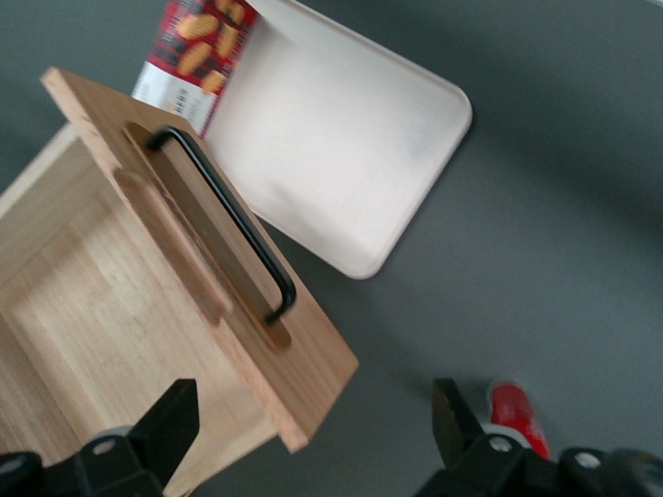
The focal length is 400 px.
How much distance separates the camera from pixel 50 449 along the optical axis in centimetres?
43.7

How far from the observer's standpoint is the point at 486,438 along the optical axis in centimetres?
9.8

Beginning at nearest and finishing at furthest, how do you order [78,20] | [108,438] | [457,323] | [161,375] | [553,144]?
[108,438] → [161,375] → [553,144] → [457,323] → [78,20]

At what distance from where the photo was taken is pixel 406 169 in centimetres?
50.7

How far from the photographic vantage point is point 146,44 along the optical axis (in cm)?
59.1

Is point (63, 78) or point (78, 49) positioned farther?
point (78, 49)

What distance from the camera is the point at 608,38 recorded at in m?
0.432

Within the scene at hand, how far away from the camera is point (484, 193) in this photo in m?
0.485

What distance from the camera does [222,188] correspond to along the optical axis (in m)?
0.280

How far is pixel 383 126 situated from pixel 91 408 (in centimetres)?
46.5

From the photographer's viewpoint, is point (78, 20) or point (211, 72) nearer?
point (211, 72)

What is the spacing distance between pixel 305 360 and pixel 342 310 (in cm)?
25.8

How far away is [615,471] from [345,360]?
0.933 feet

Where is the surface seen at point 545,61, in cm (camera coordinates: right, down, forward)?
(23.8, -21.4, 45.0)

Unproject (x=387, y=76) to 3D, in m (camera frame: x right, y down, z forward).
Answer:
(0.065, -0.217, 0.499)

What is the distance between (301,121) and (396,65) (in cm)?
14.0

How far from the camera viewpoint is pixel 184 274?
0.840 ft

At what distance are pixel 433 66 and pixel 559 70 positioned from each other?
0.141 meters

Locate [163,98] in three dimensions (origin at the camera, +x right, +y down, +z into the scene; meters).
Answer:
(-0.210, -0.182, 0.479)

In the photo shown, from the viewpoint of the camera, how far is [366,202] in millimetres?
526

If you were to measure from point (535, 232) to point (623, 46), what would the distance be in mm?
218

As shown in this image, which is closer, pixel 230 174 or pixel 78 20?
pixel 230 174

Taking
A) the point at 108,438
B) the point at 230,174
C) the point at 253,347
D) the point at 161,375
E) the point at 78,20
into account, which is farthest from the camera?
the point at 78,20
